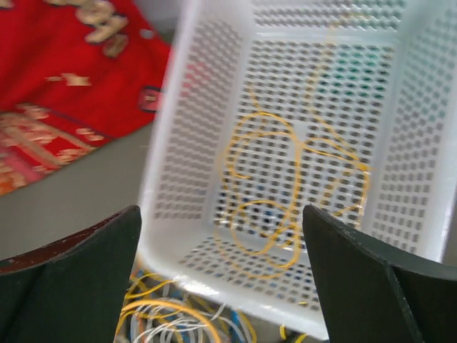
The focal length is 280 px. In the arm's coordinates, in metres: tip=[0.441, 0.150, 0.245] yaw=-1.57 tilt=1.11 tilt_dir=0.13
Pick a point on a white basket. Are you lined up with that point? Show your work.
White basket: at (386, 96)
Spot straight below the gripper: (265, 225)
Error right in the image: about 0.147 m
Error up in the image: about 0.146 m
Image right, in the arm's axes = (cos(yaw), sin(yaw)) = (cos(-1.57), sin(-1.57)) = (0.001, -1.000)
Image up, in the arm's axes = (-sin(yaw), cos(yaw)) = (1.000, 0.001)
Move = error right * image right + error up * image up = 0.147 * (0.001, -1.000) + 0.146 * (1.000, 0.001) = (0.146, -0.147) m
New position = tip + move = (0.441, 0.150) + (0.146, -0.147) = (0.587, 0.003) m
Length of the move = sqrt(0.146^2 + (-0.147)^2) = 0.207 m
Lined up (within 0.02 m)? 0.207 >= 0.02, so no
